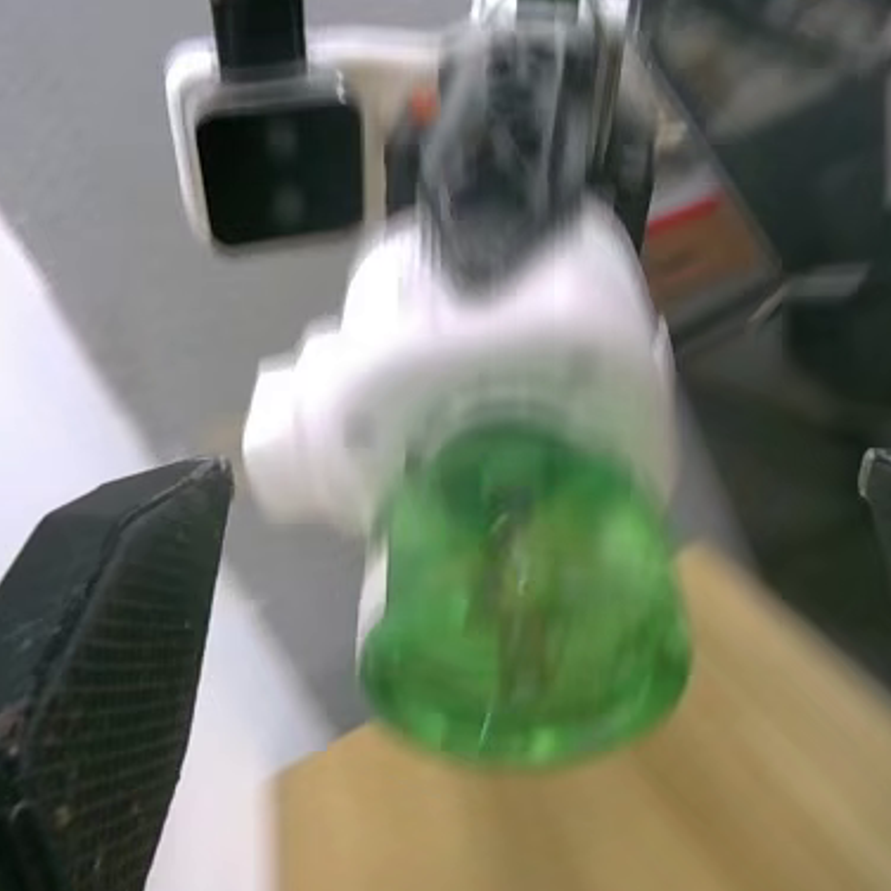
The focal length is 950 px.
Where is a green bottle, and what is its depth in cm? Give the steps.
Position in the image: (529, 640)
Opposite edges: (506, 765), (563, 438)
Size in pixels = √((563 - 506)² + (765 - 438)²) = 332 px
True size ≈ 4.3 cm
Distance from the camera = focal length · true size / size in pixels = 950 · 4.3 / 332 = 12.3 cm
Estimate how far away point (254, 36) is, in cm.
21.6
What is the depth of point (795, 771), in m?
0.399
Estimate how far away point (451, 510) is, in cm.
12.4
